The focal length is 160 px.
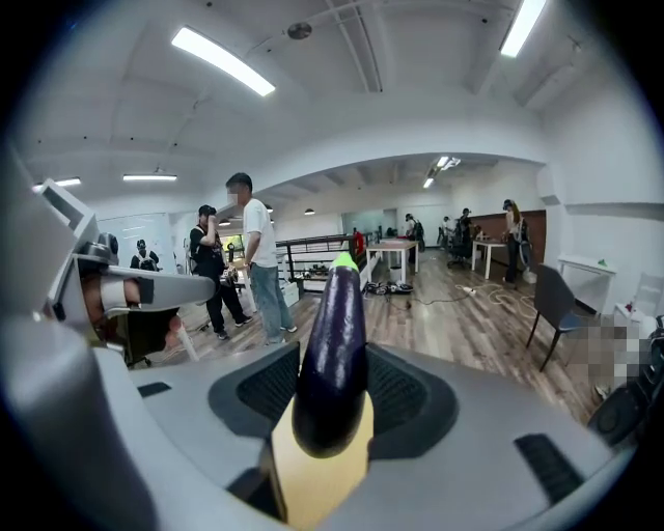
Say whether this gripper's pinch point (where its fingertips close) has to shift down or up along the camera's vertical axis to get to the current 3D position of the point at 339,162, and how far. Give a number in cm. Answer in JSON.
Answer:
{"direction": "up", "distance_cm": 176.7}

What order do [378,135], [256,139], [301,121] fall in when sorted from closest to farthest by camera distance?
[378,135] → [301,121] → [256,139]

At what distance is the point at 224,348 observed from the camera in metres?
1.488

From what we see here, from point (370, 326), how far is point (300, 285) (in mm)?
1543

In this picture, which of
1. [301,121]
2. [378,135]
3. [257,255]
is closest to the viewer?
[257,255]

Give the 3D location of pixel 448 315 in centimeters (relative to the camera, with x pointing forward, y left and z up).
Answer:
(166.9, -145.3, -63.2)

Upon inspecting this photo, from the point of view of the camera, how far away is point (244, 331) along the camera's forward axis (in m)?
1.860

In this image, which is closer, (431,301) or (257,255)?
(257,255)

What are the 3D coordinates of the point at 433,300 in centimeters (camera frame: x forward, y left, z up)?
(213.8, -152.4, -52.7)

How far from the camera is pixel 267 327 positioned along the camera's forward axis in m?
1.436

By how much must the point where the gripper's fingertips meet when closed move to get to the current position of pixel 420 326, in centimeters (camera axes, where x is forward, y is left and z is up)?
(148.0, -99.7, -63.6)

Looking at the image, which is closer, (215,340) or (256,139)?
(215,340)

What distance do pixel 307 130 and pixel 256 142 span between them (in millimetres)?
1295

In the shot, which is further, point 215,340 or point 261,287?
point 215,340

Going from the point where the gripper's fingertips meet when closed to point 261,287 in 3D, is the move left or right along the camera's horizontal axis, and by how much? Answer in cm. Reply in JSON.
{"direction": "left", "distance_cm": 64.7}

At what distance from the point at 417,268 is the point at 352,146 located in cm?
313.1

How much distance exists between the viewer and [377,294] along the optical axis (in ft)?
8.505

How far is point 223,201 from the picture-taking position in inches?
136.18

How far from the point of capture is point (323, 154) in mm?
2360

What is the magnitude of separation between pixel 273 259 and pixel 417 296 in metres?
2.214

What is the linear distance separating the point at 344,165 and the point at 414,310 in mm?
2460

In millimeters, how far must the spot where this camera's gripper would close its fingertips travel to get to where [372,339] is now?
1607

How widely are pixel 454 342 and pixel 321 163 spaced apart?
313.0cm

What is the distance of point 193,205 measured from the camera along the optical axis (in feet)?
12.181

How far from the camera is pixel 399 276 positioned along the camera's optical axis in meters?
3.040

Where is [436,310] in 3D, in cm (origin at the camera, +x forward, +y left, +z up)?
(184.0, -137.4, -60.1)

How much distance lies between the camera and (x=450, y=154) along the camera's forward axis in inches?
67.72
